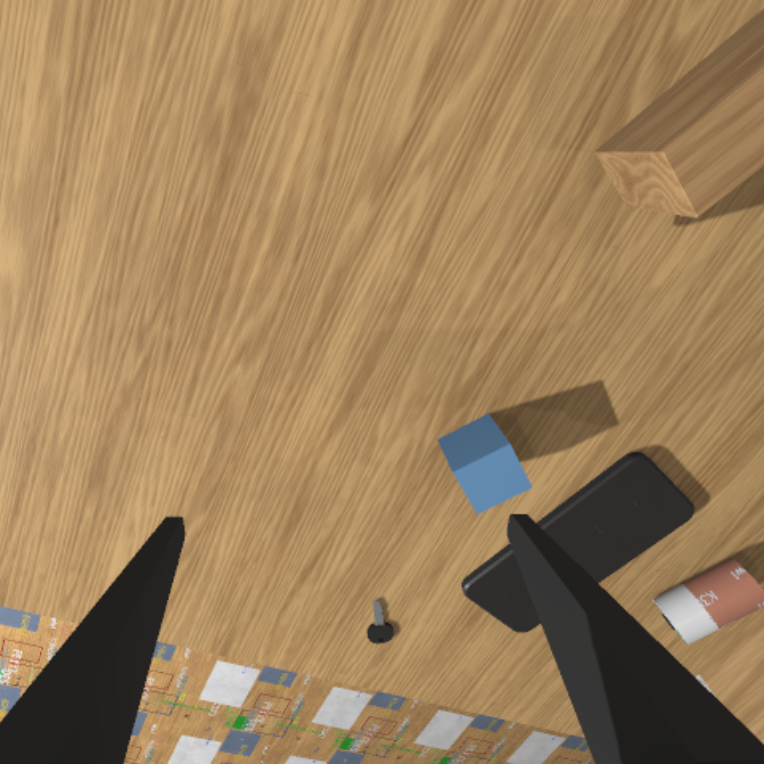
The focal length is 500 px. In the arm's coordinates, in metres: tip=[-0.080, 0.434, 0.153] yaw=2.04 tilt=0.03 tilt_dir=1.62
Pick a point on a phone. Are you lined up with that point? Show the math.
Phone: pixel (589, 534)
Spot straight below the gripper: (329, 374)
Error right in the image ≈ 0.174 m
Error up in the image ≈ -0.114 m
Image right, in the arm's axes = (cos(yaw), sin(yaw)) = (cos(2.04), sin(2.04)) = (-0.452, 0.892)
Image up, in the arm's axes = (-sin(yaw), cos(yaw)) = (-0.892, -0.452)
Move = error right * image right + error up * image up = 0.174 * (-0.452, 0.892) + (-0.114) * (-0.892, -0.452) = (0.023, 0.207) m
Target = tip + move = (-0.080, 0.434) + (0.023, 0.207) = (-0.057, 0.641) m
Distance to move = sqrt(0.023^2 + 0.207^2) = 0.208 m
Lined up (within 0.02 m)? 0.208 >= 0.02, so no
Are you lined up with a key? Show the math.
Key: pixel (379, 626)
Spot straight below the gripper: (329, 374)
Error right in the image ≈ 0.039 m
Error up in the image ≈ -0.200 m
Image right, in the arm's axes = (cos(yaw), sin(yaw)) = (cos(2.04), sin(2.04)) = (-0.452, 0.892)
Image up, in the arm's axes = (-sin(yaw), cos(yaw)) = (-0.892, -0.452)
Move = error right * image right + error up * image up = 0.039 * (-0.452, 0.892) + (-0.200) * (-0.892, -0.452) = (0.161, 0.125) m
Target = tip + move = (-0.080, 0.434) + (0.161, 0.125) = (0.081, 0.559) m
Distance to move = sqrt(0.161^2 + 0.125^2) = 0.204 m
Lined up (within 0.02 m)? 0.204 >= 0.02, so no
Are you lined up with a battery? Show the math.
Battery: pixel (712, 600)
Spot straight below the gripper: (329, 374)
Error right in the image ≈ 0.262 m
Error up in the image ≈ -0.160 m
Image right, in the arm's axes = (cos(yaw), sin(yaw)) = (cos(2.04), sin(2.04)) = (-0.452, 0.892)
Image up, in the arm's axes = (-sin(yaw), cos(yaw)) = (-0.892, -0.452)
Move = error right * image right + error up * image up = 0.262 * (-0.452, 0.892) + (-0.160) * (-0.892, -0.452) = (0.024, 0.306) m
Target = tip + move = (-0.080, 0.434) + (0.024, 0.306) = (-0.056, 0.740) m
Distance to move = sqrt(0.024^2 + 0.306^2) = 0.307 m
Lined up (within 0.02 m)? 0.307 >= 0.02, so no
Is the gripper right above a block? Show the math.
Block: pixel (760, 97)
Spot straight below the gripper: (329, 374)
Error right in the image ≈ 0.158 m
Error up in the image ≈ 0.135 m
Image right, in the arm's axes = (cos(yaw), sin(yaw)) = (cos(2.04), sin(2.04)) = (-0.452, 0.892)
Image up, in the arm's axes = (-sin(yaw), cos(yaw)) = (-0.892, -0.452)
Move = error right * image right + error up * image up = 0.158 * (-0.452, 0.892) + 0.135 * (-0.892, -0.452) = (-0.192, 0.080) m
Target = tip + move = (-0.080, 0.434) + (-0.192, 0.080) = (-0.272, 0.514) m
Distance to move = sqrt((-0.192)^2 + 0.080^2) = 0.208 m
Lined up (within 0.02 m)? 0.208 >= 0.02, so no
